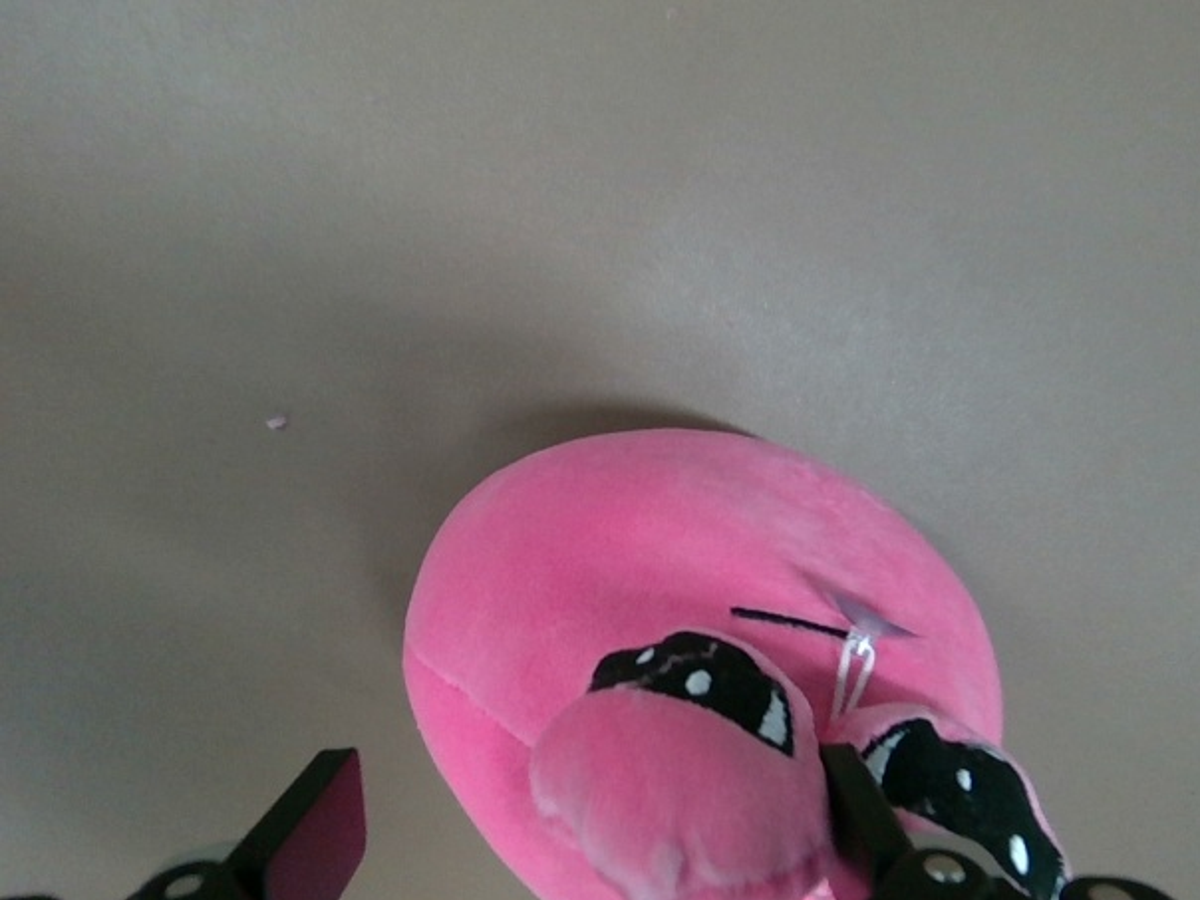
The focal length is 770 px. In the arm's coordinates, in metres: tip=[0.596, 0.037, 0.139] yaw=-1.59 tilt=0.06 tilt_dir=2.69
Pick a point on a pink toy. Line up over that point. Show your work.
Pink toy: at (656, 614)
Spot straight below the gripper: (589, 759)
Offset right in the image ≈ 0.015 m
Offset up in the image ≈ 0.011 m
Image right, in the arm's axes = (cos(yaw), sin(yaw)) = (cos(-1.59), sin(-1.59)) = (-0.019, -1.000)
Image up, in the arm's axes = (-sin(yaw), cos(yaw)) = (1.000, -0.019)
Move = offset right · image right + offset up · image up = 0.015 · (-0.019, -1.000) + 0.011 · (1.000, -0.019) = (0.011, -0.015) m
Target = tip + move = (0.596, 0.037) + (0.011, -0.015) = (0.607, 0.022) m
Distance to move = √(0.011² + (-0.015)²) = 0.019 m
Lined up already (within 0.02 m)? 0.019 < 0.02, so yes
